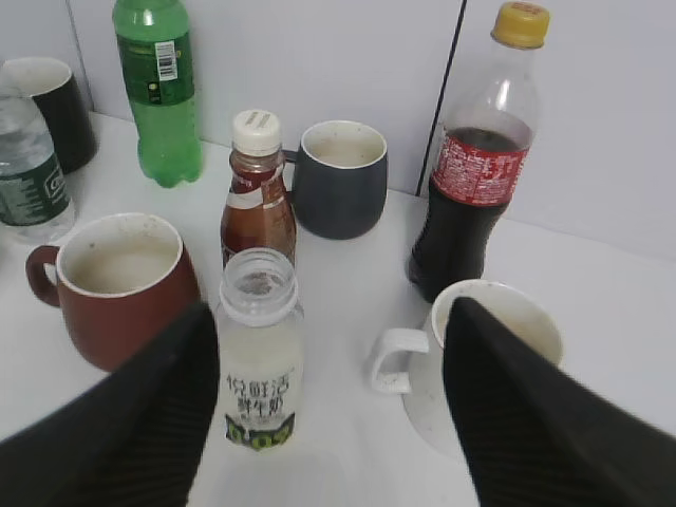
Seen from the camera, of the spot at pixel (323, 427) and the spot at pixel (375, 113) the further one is the spot at pixel (375, 113).
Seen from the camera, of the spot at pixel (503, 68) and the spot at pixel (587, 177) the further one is the spot at pixel (587, 177).
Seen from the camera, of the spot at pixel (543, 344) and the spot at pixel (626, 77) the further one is the spot at pixel (626, 77).
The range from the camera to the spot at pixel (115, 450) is 7 cm.
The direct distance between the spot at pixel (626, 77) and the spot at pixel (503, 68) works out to 15 cm.
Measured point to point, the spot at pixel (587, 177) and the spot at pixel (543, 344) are 21 cm apart.
